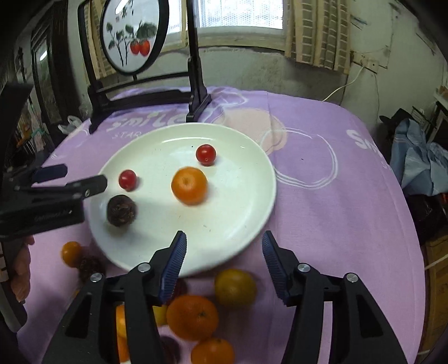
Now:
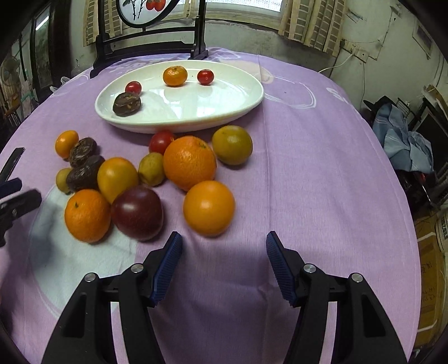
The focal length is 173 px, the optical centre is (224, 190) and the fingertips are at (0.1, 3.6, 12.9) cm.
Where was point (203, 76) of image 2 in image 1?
[202, 155]
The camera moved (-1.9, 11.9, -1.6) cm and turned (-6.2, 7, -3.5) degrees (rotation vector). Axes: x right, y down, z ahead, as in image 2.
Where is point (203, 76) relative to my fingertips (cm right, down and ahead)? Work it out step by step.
Match in image 1: (202, 155)
Lens distortion: too large to triangulate
Depth by eye ≈ 24.8 cm
Right of the camera ≈ -3.8 cm
Down from the camera ≈ -19.8 cm
Offset = (right, down, depth) - fingertips = (-3.8, -19.8, 24.8) - (0.1, 3.6, 12.9) = (-3.9, -23.4, 11.9) cm
Between the fingers? no
